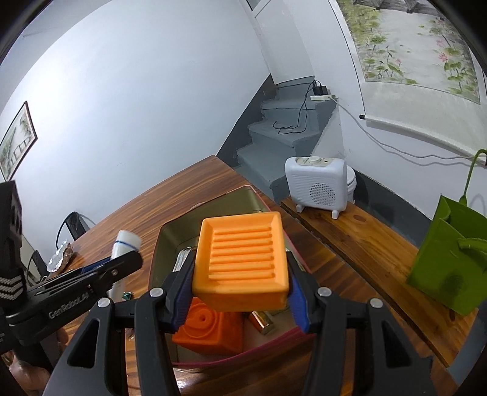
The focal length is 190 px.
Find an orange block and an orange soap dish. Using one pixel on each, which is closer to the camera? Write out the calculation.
Orange block: pixel (210, 332), depth ~ 13.7 cm
Orange soap dish: pixel (242, 259), depth ~ 10.3 cm
Comparison: 10.3 < 13.7
Closer: orange soap dish
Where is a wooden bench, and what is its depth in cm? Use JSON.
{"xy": [365, 244], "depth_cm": 51.5}
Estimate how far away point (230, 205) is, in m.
0.331
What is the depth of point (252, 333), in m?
0.170
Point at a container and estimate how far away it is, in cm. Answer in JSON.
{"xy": [170, 235], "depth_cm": 32.4}
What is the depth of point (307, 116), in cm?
111.3
